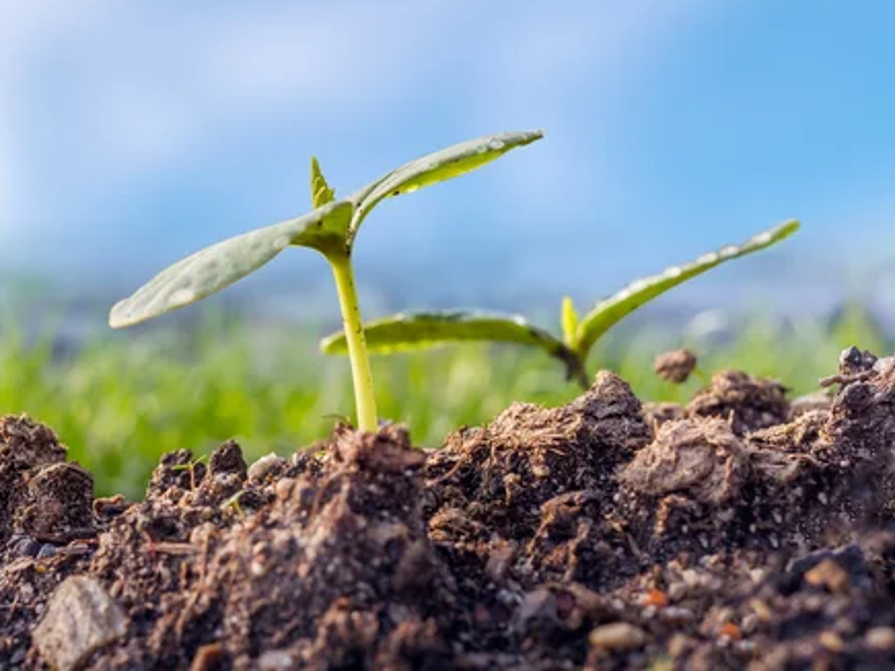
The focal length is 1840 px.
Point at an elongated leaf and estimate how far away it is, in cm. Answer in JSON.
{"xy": [445, 332], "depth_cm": 32.1}
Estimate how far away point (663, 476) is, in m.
0.25
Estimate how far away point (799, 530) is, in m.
0.25
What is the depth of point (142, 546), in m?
0.25
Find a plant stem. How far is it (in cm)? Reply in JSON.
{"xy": [354, 342], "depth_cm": 26.2}
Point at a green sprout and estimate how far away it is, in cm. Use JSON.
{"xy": [535, 336], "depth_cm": 32.1}
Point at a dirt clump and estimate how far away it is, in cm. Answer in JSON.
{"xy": [743, 402], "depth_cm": 32.1}
